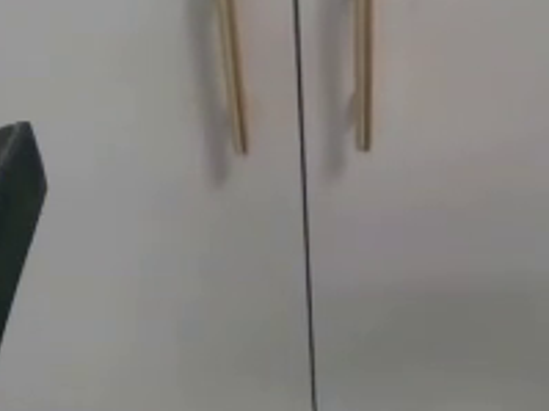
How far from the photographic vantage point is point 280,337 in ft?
2.427

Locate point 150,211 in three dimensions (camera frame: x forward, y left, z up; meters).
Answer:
(0.640, 0.087, -0.003)

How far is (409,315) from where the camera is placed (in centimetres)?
72.5

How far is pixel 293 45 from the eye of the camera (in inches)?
21.61

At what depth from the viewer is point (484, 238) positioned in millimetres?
667

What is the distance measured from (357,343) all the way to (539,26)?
0.320m

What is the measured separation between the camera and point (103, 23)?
0.536 metres

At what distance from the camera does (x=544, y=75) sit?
56.7cm

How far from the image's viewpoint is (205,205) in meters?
0.640

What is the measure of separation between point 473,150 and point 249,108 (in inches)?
6.15

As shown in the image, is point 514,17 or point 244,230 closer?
point 514,17

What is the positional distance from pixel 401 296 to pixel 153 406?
249 millimetres

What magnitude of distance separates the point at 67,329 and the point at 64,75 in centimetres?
24.5

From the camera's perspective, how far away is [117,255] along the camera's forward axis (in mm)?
669

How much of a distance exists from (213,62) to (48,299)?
10.03 inches

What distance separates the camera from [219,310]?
2.350ft

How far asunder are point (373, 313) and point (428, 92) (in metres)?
0.219

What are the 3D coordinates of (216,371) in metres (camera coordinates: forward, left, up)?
(0.768, 0.048, -0.140)

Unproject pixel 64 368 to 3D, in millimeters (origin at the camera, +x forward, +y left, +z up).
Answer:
(757, 174, -135)
